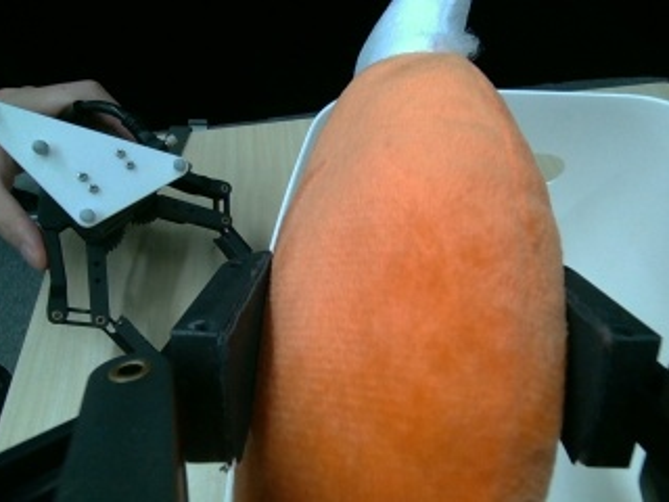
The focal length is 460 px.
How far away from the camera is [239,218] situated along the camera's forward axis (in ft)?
1.248

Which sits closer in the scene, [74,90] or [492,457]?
[492,457]

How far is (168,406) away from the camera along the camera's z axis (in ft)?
0.193

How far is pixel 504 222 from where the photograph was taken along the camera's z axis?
2.77 inches

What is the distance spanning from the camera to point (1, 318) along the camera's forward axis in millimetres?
1123

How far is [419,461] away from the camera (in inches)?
2.48

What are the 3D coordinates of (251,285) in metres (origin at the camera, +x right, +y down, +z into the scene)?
(-0.015, 0.006, 0.084)

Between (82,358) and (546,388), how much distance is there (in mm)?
320

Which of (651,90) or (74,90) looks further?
(651,90)

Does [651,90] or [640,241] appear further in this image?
[651,90]

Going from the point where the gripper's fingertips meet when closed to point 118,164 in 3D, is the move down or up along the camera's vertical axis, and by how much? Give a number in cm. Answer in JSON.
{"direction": "up", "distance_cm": 5.0}

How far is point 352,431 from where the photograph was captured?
0.066 meters

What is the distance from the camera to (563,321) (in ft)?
0.249

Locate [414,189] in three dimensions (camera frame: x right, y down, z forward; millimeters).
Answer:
(13, -10, 71)

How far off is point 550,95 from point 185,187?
0.759 feet

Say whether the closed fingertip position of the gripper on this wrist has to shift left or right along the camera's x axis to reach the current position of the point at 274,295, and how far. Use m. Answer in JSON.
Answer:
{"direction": "left", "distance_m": 0.023}

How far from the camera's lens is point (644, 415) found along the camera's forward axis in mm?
68

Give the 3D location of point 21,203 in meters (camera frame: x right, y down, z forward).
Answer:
(-0.186, -0.028, 0.273)

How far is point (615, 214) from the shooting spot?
0.834 feet

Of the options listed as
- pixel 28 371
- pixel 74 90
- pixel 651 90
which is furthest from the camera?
pixel 651 90

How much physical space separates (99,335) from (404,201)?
31.2 centimetres

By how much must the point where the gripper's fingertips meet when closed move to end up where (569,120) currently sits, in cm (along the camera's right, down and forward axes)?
(10.7, -7.3, 11.3)

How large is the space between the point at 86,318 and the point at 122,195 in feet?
0.350

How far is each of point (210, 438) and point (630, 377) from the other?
0.066 meters

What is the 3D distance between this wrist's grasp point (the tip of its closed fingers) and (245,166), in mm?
329

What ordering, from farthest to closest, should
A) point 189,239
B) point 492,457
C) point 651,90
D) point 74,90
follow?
point 651,90
point 189,239
point 74,90
point 492,457

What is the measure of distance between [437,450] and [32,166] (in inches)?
8.92
